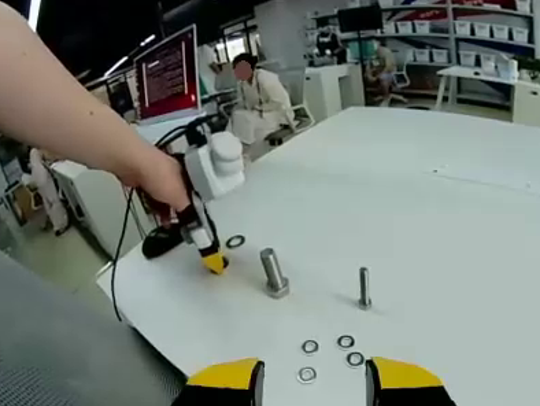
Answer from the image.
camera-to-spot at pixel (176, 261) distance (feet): 1.6
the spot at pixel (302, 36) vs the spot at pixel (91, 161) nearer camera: spot at pixel (91, 161)
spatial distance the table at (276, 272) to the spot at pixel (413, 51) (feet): 17.9
